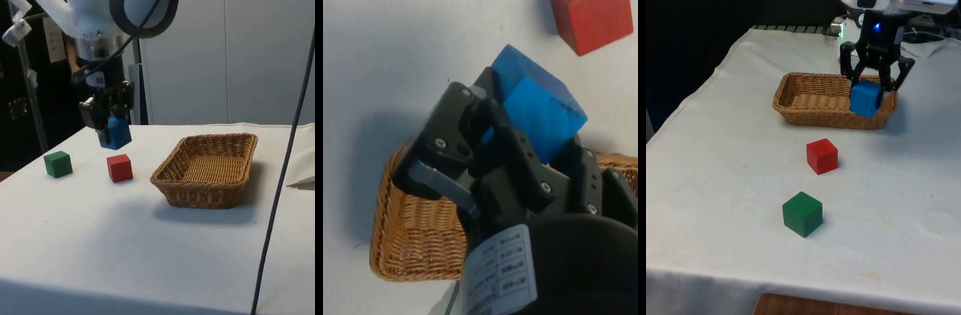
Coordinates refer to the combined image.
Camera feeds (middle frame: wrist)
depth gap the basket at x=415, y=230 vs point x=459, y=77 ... 99 mm
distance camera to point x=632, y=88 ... 434 mm
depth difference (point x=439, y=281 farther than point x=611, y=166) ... 156 mm
